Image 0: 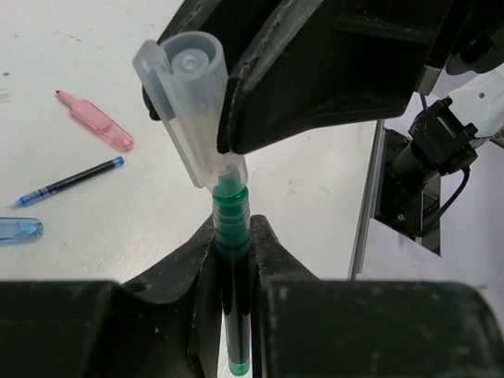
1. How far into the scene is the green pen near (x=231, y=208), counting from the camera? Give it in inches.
3.7
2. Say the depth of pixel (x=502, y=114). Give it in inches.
16.3
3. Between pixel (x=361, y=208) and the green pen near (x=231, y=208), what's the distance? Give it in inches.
17.6
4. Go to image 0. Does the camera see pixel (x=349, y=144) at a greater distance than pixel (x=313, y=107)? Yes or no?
yes
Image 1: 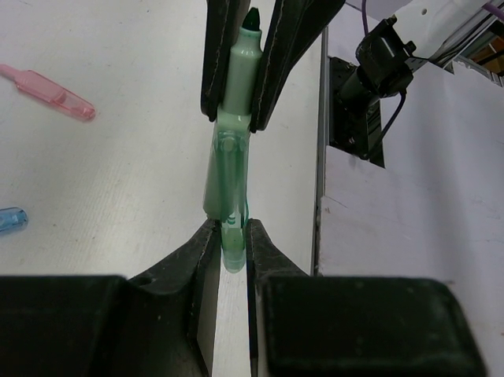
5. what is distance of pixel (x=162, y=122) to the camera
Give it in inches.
15.6
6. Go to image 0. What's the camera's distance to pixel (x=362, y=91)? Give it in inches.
4.1
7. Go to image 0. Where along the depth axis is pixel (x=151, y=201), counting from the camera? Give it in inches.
16.0
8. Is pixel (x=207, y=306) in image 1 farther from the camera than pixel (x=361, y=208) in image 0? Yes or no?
no
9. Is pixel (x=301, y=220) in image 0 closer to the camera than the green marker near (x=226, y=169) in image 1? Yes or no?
no
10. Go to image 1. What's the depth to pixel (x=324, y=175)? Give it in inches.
18.0
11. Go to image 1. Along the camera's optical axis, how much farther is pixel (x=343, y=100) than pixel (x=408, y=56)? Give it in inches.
5.0
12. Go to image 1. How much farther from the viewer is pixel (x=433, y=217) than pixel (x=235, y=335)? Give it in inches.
7.6
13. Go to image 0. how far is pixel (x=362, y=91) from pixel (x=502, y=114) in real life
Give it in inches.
16.1
